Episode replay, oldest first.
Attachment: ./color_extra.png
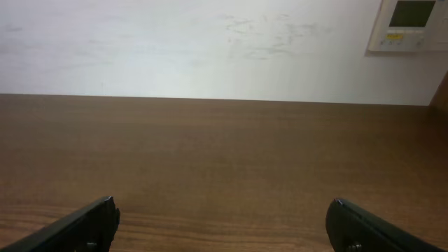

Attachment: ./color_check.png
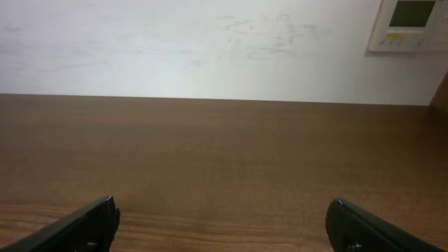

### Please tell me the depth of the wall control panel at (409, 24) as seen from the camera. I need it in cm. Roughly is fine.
52 centimeters.

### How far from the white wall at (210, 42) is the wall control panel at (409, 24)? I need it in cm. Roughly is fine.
46 centimeters.

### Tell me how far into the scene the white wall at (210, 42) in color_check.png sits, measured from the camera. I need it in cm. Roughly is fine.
56 centimeters.

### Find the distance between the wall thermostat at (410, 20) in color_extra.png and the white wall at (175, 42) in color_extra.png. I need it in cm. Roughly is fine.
55 centimeters.

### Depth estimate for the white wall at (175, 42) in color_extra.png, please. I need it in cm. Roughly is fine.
56 centimeters.

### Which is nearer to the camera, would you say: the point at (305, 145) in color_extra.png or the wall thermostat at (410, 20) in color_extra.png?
The point at (305, 145) in color_extra.png.

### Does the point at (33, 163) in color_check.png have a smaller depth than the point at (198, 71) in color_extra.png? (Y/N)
Y.

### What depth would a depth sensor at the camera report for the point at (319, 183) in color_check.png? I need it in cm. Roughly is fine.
35 centimeters.

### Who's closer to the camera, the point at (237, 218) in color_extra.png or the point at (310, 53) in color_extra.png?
The point at (237, 218) in color_extra.png.

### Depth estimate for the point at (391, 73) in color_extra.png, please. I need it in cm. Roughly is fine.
58 centimeters.

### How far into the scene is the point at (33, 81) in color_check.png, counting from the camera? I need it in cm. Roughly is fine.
62 centimeters.

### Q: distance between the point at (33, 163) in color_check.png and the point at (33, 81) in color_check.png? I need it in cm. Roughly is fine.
36 centimeters.

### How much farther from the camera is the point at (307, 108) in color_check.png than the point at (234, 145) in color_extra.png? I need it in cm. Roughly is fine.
15 centimeters.

